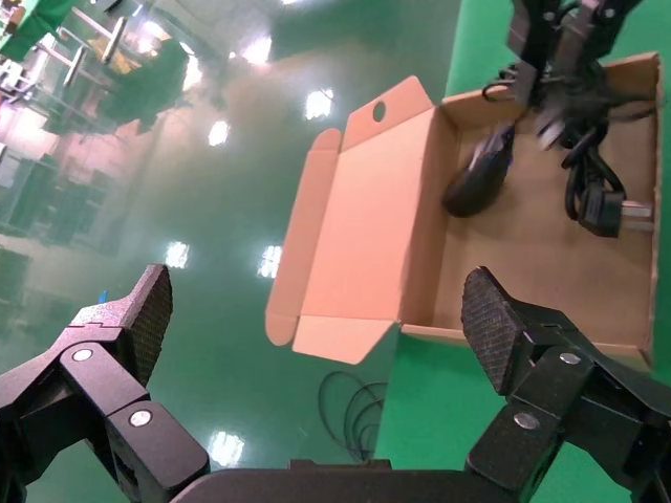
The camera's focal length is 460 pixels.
The black mouse is approximately 1.4 in in width.
The physical length of the black mouse comes to roughly 3.7 in.
The distance between the lens and the black mouse is 17.1 in.
